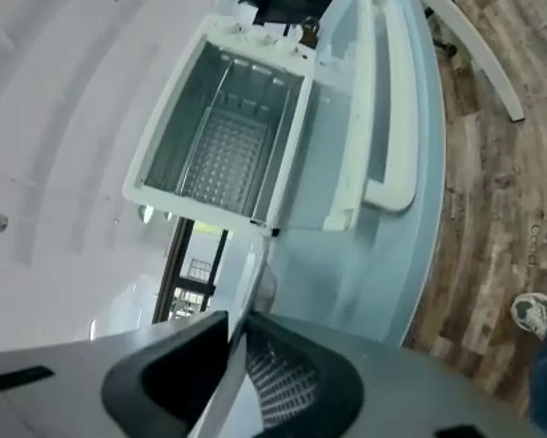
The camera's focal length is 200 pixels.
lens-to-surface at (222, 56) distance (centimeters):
33.7
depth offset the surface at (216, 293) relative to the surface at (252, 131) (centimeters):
21.6
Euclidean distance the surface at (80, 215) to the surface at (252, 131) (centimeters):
445.8
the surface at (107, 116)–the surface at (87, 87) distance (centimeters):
80.5
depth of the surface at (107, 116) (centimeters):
287.9
